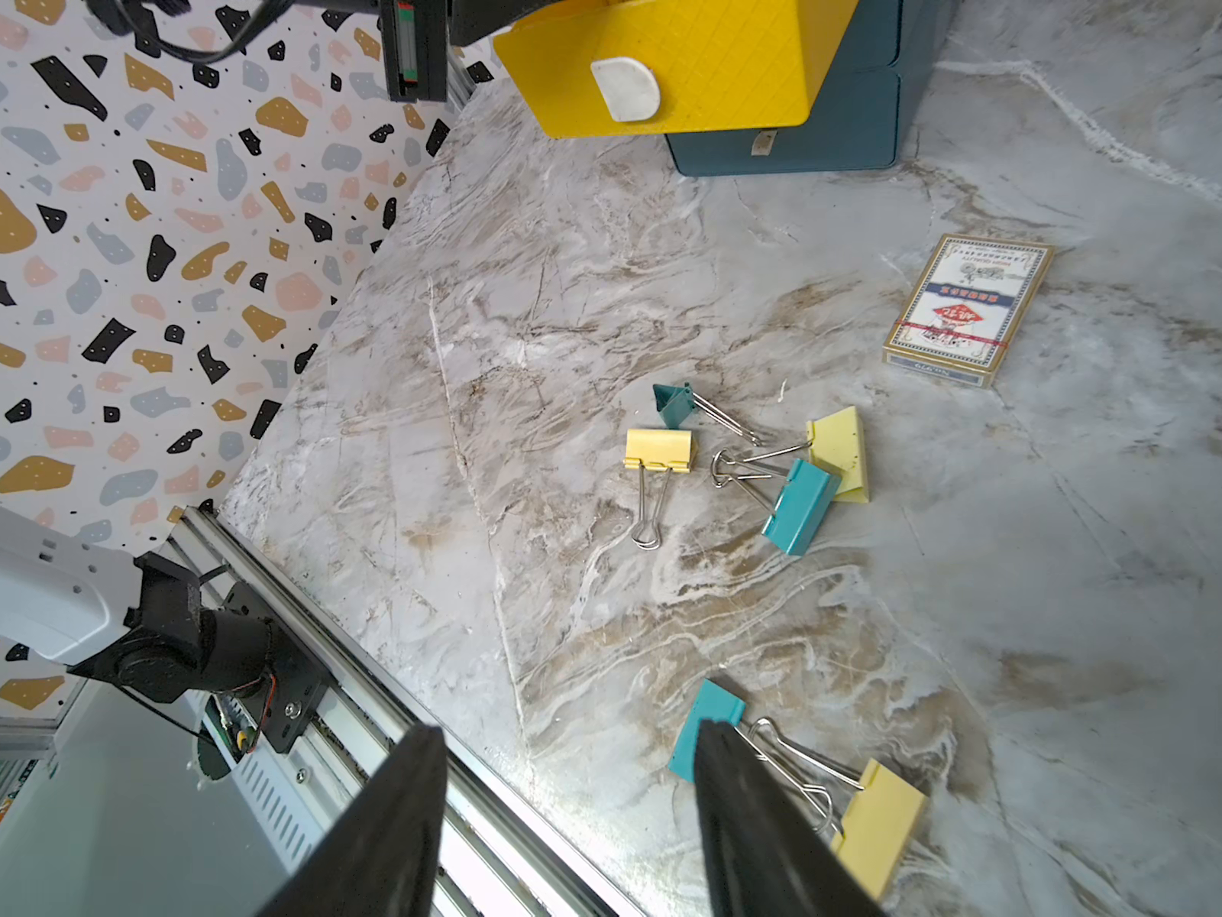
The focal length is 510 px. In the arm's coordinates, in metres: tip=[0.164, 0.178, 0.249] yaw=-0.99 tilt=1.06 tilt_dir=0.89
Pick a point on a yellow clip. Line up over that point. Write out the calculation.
Yellow clip: at (882, 827)
Spot straight below the gripper: (785, 765)
Gap right in the picture ≈ 0.040 m
Gap up in the picture ≈ -0.024 m
Picture right, in the arm's axes = (cos(yaw), sin(yaw)) = (cos(-0.99), sin(-0.99)) = (0.549, -0.836)
Picture up, in the arm's axes = (-sin(yaw), cos(yaw)) = (0.836, 0.549)
Move = gap right · picture right + gap up · picture up = 0.040 · (0.549, -0.836) + (-0.024) · (0.836, 0.549) = (0.002, -0.047) m
New position = tip + move = (0.164, 0.178) + (0.002, -0.047) = (0.166, 0.131) m
Distance to move = √(0.002² + (-0.047)²) = 0.047 m
Already lined up (within 0.02 m)? 0.047 ≥ 0.02, so no
